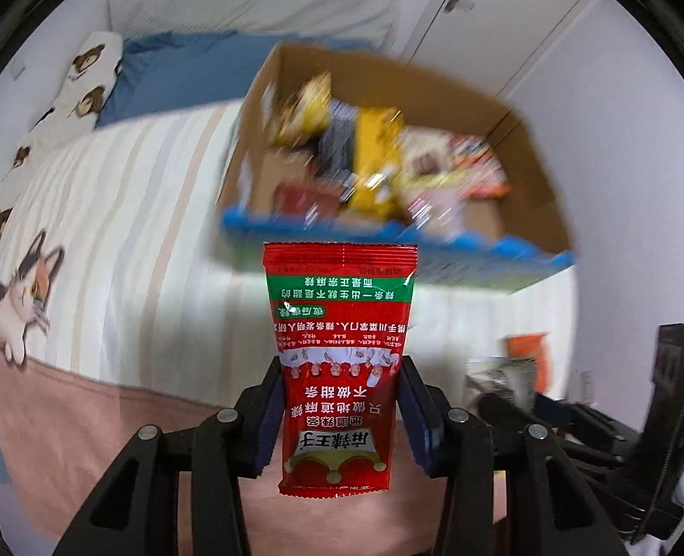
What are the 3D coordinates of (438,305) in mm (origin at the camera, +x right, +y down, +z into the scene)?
(113, 31, 314)

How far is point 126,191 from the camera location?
249mm

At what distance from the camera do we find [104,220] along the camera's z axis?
0.232 metres

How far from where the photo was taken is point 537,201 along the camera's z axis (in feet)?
0.874

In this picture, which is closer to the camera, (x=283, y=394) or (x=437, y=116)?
(x=283, y=394)

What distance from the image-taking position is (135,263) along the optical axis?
0.232 metres

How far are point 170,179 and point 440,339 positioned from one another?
370 millimetres

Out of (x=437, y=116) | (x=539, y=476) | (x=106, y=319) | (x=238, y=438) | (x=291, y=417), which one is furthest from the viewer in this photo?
(x=437, y=116)

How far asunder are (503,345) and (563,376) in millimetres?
187

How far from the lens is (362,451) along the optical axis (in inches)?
3.66

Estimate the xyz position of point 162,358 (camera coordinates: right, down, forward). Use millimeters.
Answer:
(-178, 78, 226)

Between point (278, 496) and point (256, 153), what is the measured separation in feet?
1.208

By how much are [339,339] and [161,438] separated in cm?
6.8

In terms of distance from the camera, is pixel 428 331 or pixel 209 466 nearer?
pixel 209 466

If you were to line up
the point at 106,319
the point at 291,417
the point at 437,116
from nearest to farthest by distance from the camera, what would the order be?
the point at 291,417, the point at 106,319, the point at 437,116

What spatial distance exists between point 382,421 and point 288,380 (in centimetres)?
3.9

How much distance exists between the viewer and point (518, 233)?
0.297 metres

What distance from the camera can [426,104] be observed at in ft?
1.052

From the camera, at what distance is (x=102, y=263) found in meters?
0.216

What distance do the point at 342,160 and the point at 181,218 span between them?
0.623 ft

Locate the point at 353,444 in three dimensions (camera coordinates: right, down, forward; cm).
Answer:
(0.4, 6.3, 9.3)

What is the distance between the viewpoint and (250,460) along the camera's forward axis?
0.191ft

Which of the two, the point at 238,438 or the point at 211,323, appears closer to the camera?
the point at 238,438
